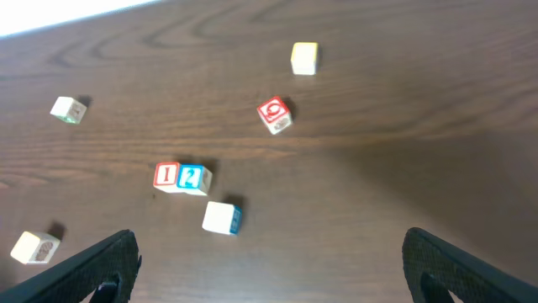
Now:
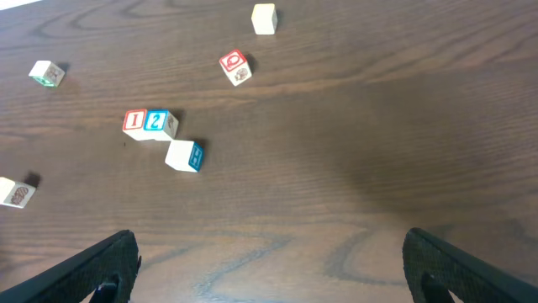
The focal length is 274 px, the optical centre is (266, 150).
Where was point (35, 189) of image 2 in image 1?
[59, 242]
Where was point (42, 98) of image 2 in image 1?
[64, 135]
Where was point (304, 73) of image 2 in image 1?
[350, 124]
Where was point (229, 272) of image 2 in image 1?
out of view
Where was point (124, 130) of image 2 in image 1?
[156, 185]
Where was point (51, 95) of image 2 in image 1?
[73, 133]
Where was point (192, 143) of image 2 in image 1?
[231, 207]
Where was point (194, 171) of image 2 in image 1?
[232, 234]
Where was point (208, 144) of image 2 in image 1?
[246, 202]
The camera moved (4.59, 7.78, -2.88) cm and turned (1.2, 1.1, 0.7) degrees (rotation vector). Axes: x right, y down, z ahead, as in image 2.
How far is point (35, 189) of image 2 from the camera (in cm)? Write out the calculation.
In image 1: (59, 242)
Lens distortion: small
Without the rotation = (59, 242) rotated by (-1.2, -1.1, -0.7) degrees = (50, 252)
Shift in y = 252 − 189 = 63 px
Pixels from centre = 252 − 150 = 102 px
Depth = (focal length × move down − pixels from centre × move ahead) / shift = (274 × 7.78 − 102 × (-2.88)) / 63 = (2131.72 − (-293.76)) / 63 = 2425.48 / 63 = 38.5 cm
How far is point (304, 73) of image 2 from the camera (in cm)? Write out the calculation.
In image 1: (350, 124)
Lens distortion: small
Without the rotation = (350, 124) rotated by (-1.2, -1.1, -0.7) degrees = (344, 129)
Shift in y = 129 − 73 = 56 px
Pixels from centre = 129 − 150 = -21 px
Depth = (focal length × move down − pixels from centre × move ahead) / shift = (274 × 7.78 − (-21) × (-2.88)) / 56 = (2131.72 − 60.48) / 56 = 2071.24 / 56 = 37.0 cm
